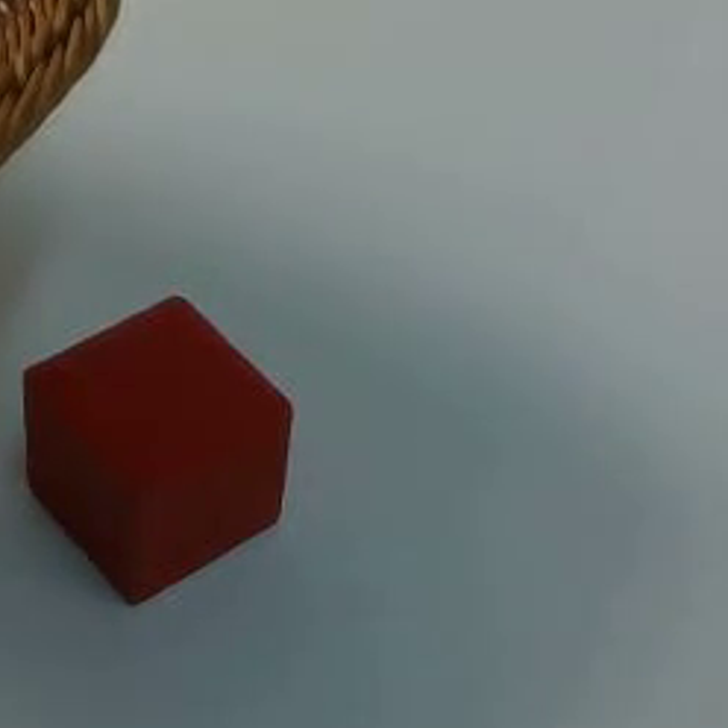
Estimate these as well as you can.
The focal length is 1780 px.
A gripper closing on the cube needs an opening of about 71 millimeters.
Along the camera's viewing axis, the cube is 439 millimeters out.
